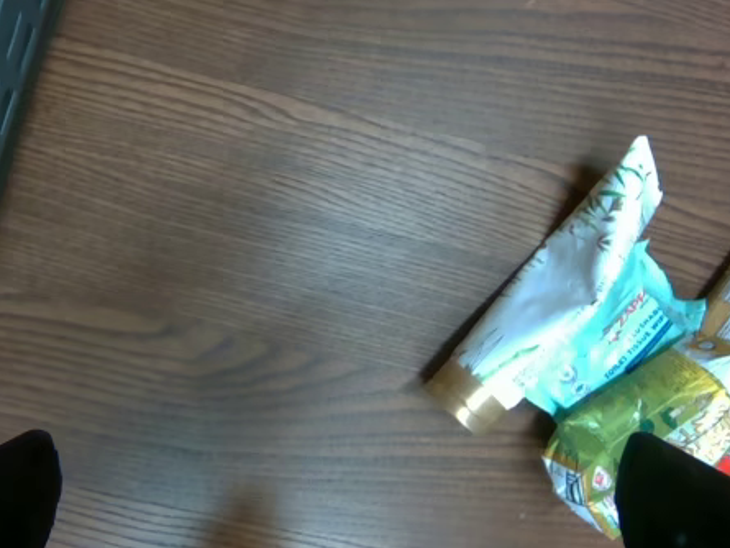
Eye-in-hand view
The camera's distance to pixel column 611, row 389 comes out to 35.3cm.
Measured from the camera, the closer of pixel column 540, row 425 and pixel column 94, row 99 is pixel column 94, row 99.
Pixel column 571, row 45 and pixel column 33, row 276 are 39.2cm apart.
Pixel column 304, row 319 has a depth from the camera of 35.5cm.
Pixel column 571, row 45 sits 37.6cm from the camera.
The camera depth at pixel column 33, row 276 is 32.7cm.
The range from the camera to pixel column 95, row 373 is 33.6cm.
